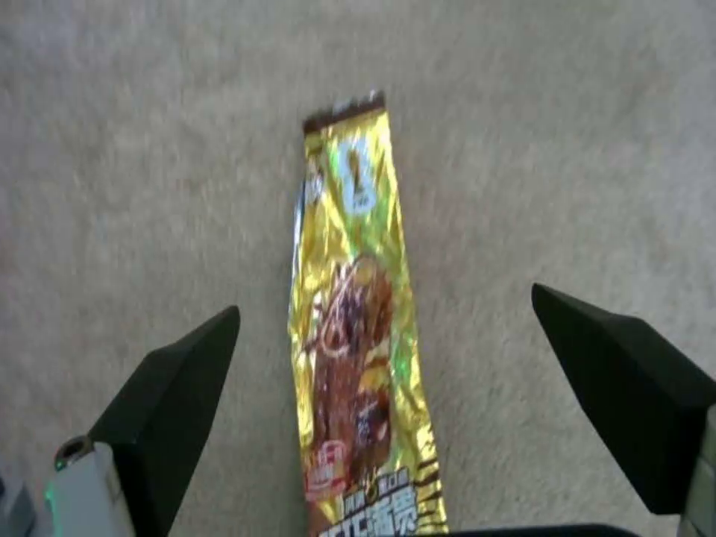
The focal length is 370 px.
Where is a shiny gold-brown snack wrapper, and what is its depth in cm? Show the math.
Position in the image: (369, 453)
Edge pixels: (288, 330), (413, 312)
Apparent size = sqrt((413 - 288)**2 + (330 - 312)**2) = 126 px
Actual size ~ 6.9 cm
Distance = focal length * actual size / apparent size = 370 * 6.9 / 126 = 20.3 cm
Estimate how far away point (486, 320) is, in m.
0.225
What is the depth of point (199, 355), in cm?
9.6
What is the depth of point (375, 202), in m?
0.208
